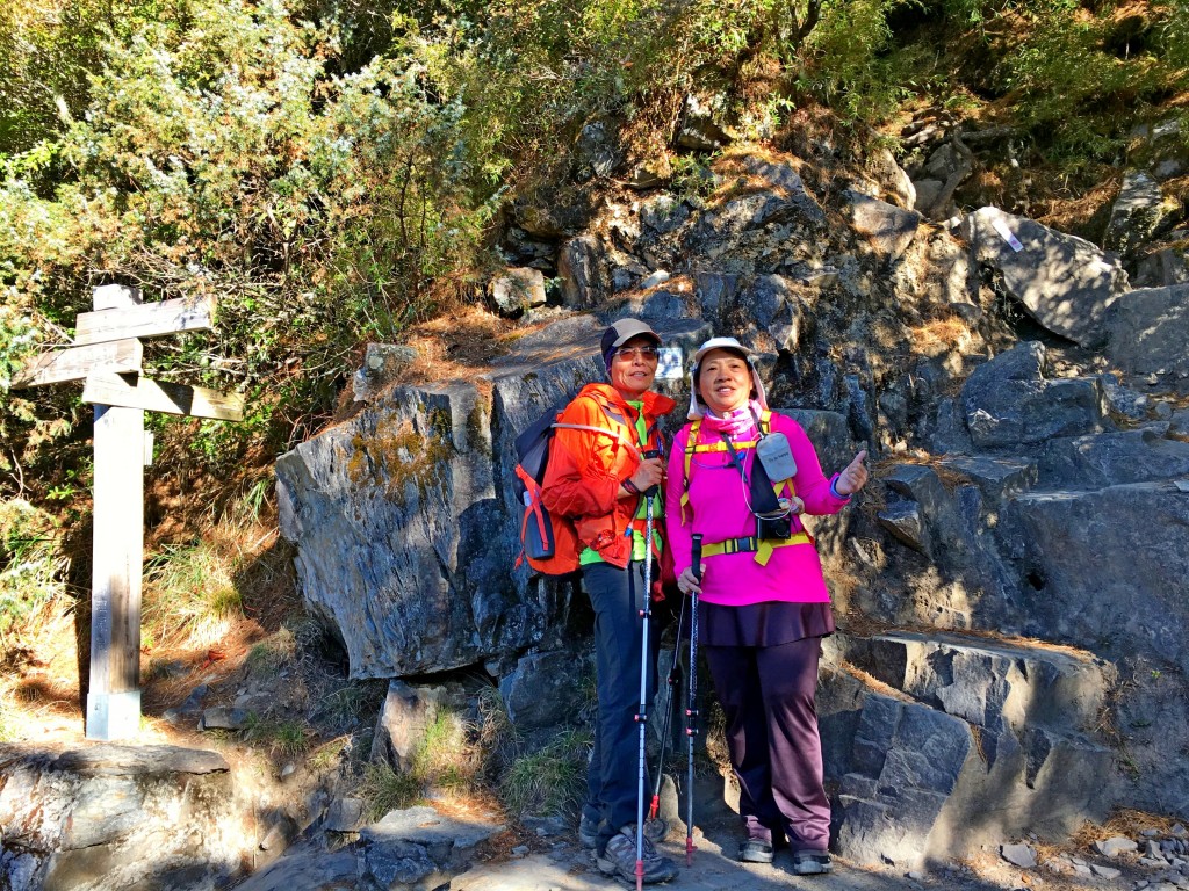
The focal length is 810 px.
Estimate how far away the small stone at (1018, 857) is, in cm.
458.2
